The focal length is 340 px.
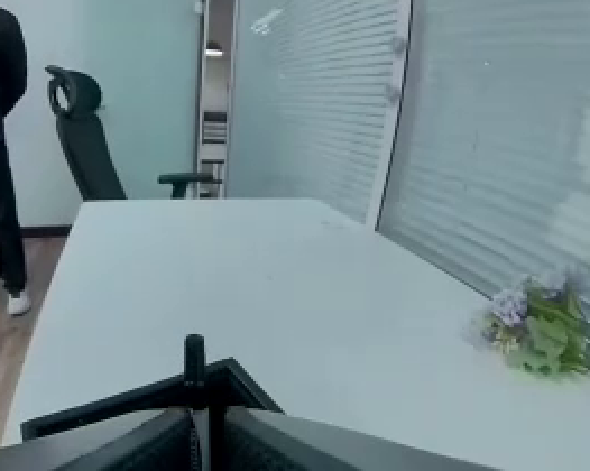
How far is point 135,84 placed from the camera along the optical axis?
2067 mm

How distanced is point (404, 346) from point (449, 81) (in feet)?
1.504

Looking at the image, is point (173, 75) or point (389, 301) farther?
point (173, 75)

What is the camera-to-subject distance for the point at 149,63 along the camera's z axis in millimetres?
2054

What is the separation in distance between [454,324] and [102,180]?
3.367 feet

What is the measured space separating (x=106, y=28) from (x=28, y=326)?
1.967 metres

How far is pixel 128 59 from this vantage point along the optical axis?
1.983m

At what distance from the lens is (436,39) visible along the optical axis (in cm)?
56.9

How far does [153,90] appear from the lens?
7.016 ft

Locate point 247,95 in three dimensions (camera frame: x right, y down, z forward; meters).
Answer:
(-0.185, -0.599, 1.372)

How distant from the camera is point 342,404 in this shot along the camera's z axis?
27.0 centimetres

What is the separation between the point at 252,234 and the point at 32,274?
6.062ft

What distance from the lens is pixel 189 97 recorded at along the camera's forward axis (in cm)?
226.4

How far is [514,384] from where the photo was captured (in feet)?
1.068

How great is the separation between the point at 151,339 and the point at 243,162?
123.3 cm

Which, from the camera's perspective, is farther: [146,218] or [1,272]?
[1,272]

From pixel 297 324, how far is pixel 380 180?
0.435 metres

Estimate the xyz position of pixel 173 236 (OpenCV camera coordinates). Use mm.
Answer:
(-204, 2, 546)

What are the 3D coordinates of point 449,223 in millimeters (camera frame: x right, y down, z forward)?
(272, -21, 589)

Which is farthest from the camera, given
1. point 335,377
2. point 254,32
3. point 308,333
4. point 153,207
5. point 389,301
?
point 254,32

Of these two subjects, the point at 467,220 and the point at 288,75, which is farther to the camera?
the point at 288,75

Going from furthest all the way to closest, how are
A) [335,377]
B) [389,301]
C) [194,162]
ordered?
[194,162]
[389,301]
[335,377]

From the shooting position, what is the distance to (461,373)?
33.1cm
